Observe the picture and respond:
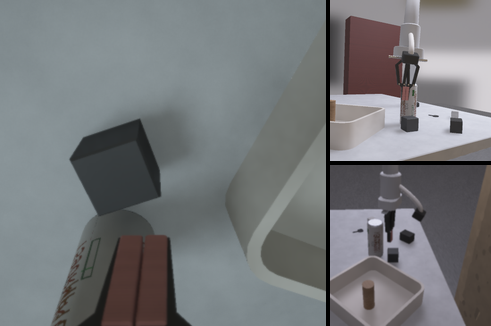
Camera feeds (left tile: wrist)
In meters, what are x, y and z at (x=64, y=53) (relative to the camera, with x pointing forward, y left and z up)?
(0.179, 0.056, 0.063)

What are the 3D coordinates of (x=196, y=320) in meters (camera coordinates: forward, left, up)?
(0.271, -0.029, -0.139)

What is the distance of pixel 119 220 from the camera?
0.674 feet

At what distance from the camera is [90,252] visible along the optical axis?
0.589 ft

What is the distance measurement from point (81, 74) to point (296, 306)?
260 millimetres

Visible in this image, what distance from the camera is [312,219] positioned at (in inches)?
8.96

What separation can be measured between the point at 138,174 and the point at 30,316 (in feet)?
0.591

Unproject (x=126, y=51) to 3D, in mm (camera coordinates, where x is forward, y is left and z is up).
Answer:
(180, 21, 65)

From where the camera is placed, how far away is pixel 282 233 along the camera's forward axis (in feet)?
0.761

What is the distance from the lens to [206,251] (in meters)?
0.240

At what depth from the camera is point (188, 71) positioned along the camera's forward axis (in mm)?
185

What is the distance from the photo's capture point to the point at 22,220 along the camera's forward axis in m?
0.224

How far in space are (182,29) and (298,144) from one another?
9.1 cm

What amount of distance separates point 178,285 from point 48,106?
0.559 feet

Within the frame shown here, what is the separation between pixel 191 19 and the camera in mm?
174

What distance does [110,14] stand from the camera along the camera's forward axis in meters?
0.172
